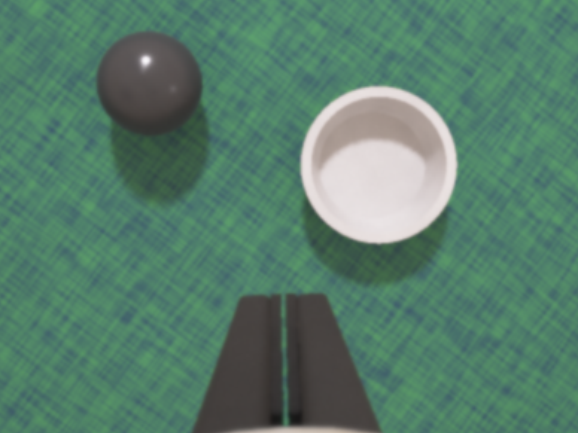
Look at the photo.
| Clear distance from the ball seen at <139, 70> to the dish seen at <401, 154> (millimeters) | 56 millimetres |
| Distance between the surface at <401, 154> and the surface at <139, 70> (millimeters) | 144 millimetres |
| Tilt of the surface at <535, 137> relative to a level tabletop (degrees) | 0 degrees |
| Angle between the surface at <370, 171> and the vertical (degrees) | 90 degrees |
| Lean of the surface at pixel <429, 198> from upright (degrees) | 17 degrees |
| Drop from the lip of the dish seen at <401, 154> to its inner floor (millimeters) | 22 millimetres |
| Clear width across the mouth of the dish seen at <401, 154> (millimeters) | 70 millimetres |
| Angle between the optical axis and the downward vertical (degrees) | 4 degrees |
